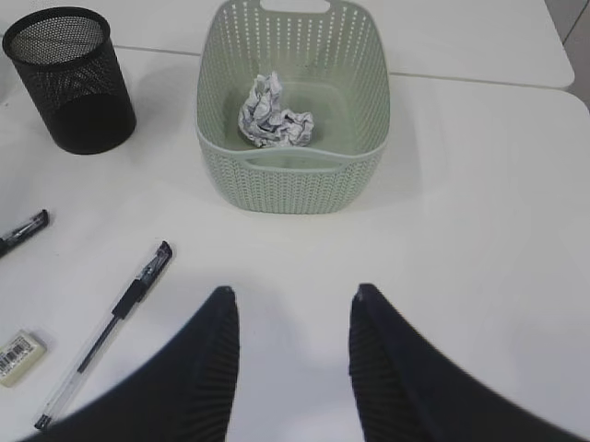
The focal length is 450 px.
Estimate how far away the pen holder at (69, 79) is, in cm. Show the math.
Real span ~ 8.1 cm
Opposite edges: (33, 102), (116, 56)
Span in pixels = sqrt((116 - 33)**2 + (102 - 56)**2) = 95 px
Distance = focal length * real span / span in pixels = 450 * 8.1 / 95 = 38.4 cm
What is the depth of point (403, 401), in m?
0.07
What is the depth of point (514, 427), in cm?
6.1
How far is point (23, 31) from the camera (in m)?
0.38
